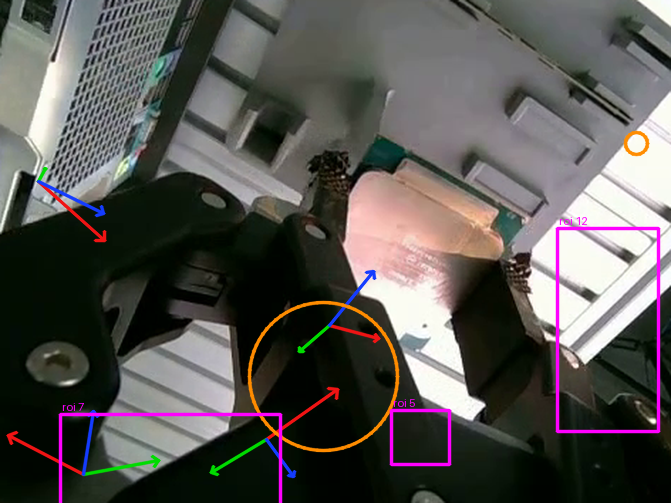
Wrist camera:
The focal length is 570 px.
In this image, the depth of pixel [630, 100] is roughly 33.5 centimeters.
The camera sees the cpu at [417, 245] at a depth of 14.4 centimeters.
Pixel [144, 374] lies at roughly 49.9 centimeters from the camera.
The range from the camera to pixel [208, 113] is 38.1 centimeters.
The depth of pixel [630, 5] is 31.3 centimeters.
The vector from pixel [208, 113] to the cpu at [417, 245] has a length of 27.4 centimeters.
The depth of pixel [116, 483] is 6.5 centimeters.
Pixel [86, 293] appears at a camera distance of 7.6 centimeters.
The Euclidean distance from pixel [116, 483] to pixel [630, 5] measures 35.5 centimeters.
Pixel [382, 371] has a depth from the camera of 7.9 centimeters.
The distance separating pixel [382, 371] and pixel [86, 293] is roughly 4.1 centimeters.
